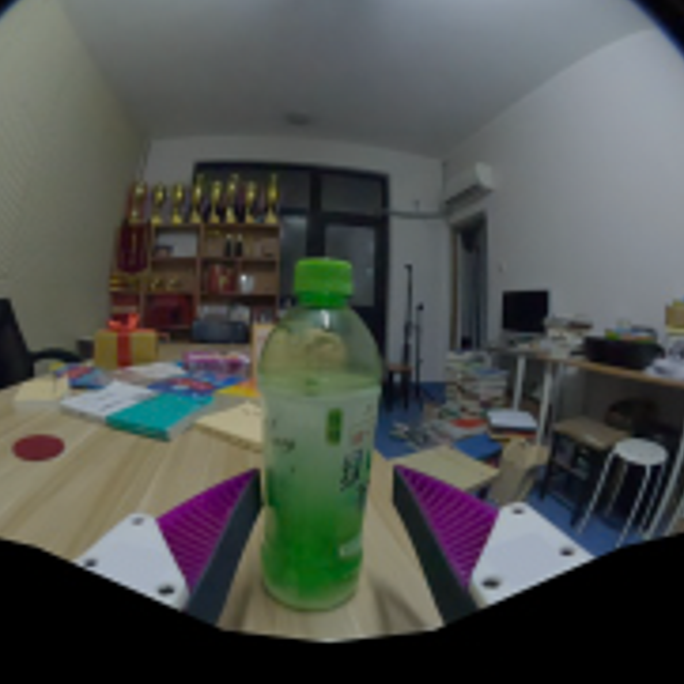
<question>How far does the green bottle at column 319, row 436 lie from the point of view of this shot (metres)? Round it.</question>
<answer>The camera is 0.13 metres from the green bottle at column 319, row 436.</answer>
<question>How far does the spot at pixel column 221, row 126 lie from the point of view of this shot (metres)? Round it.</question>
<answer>The camera is 2.93 metres from the spot at pixel column 221, row 126.</answer>
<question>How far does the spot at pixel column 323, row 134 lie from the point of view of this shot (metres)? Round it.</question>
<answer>The camera is 3.30 metres from the spot at pixel column 323, row 134.</answer>
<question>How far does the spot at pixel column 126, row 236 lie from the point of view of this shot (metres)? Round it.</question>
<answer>The camera is 2.79 metres from the spot at pixel column 126, row 236.</answer>
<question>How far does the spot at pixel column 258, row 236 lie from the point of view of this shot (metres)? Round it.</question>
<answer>The camera is 3.24 metres from the spot at pixel column 258, row 236.</answer>
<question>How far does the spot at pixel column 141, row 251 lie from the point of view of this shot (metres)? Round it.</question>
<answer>The camera is 2.86 metres from the spot at pixel column 141, row 251.</answer>
